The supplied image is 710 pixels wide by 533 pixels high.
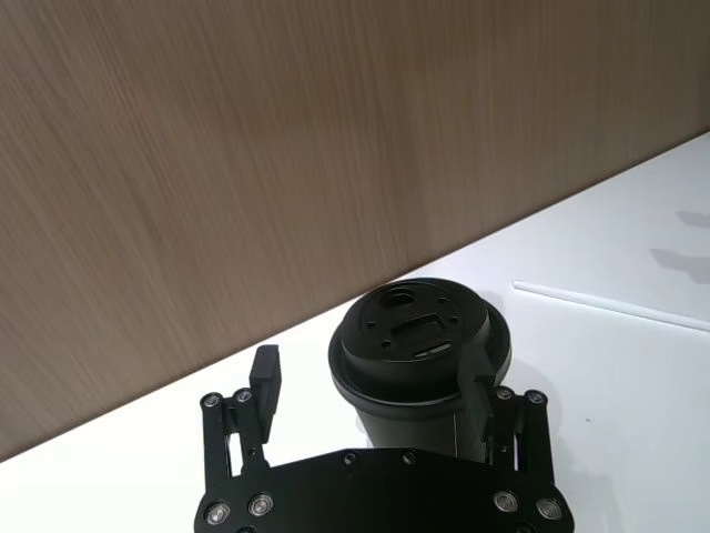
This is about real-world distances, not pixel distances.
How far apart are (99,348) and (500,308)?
13.19 inches

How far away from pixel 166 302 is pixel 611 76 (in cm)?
51.5

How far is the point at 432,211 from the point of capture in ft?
1.440

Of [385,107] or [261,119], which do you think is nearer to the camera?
[261,119]

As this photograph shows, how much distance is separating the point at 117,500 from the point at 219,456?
239 millimetres

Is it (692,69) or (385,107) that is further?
(692,69)

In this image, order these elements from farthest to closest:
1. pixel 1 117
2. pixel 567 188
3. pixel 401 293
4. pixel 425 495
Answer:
pixel 567 188 > pixel 1 117 > pixel 401 293 > pixel 425 495

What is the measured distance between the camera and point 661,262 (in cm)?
38.9

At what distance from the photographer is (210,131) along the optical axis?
318 mm

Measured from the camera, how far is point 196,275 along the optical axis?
1.164ft

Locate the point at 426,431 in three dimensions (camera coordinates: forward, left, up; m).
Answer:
(0.180, -0.029, -0.066)

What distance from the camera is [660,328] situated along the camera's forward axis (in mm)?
328

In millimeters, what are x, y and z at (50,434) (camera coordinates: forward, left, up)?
(354, 250, -133)

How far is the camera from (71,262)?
31.0cm

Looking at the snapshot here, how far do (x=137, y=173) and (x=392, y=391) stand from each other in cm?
24.0

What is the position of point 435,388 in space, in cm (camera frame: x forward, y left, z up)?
(18.1, -3.3, -4.8)

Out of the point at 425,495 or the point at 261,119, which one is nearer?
the point at 425,495

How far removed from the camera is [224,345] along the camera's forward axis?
391 millimetres

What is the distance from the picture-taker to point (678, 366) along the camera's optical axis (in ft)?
0.970

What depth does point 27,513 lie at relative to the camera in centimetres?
30.5

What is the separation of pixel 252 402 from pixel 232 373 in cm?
25.3

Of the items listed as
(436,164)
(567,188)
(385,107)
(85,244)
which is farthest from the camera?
(567,188)
